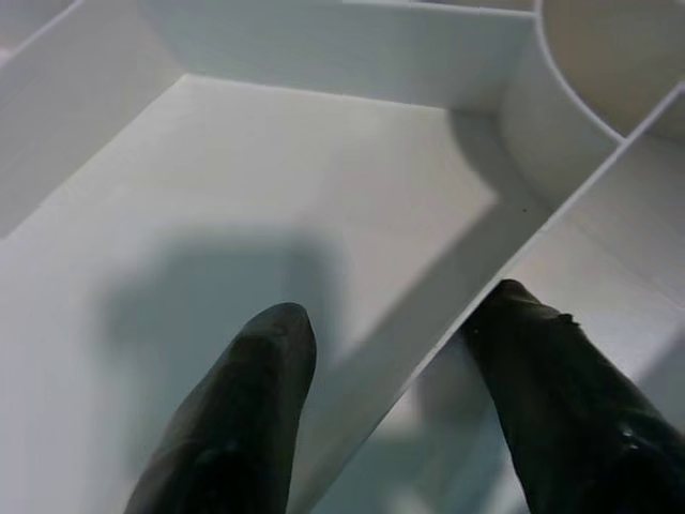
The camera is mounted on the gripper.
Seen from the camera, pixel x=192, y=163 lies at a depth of 15.4 centimetres.
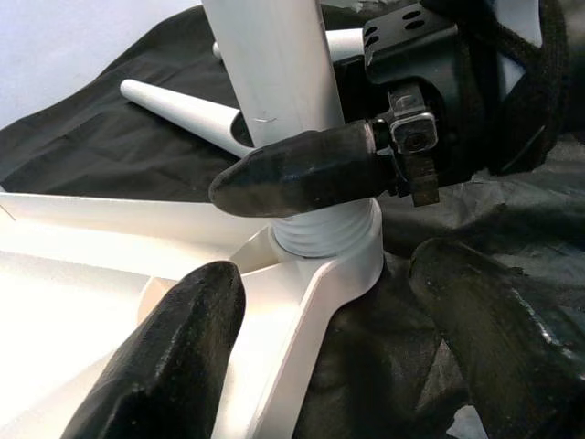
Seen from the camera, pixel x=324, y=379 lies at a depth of 16.0 centimetres.
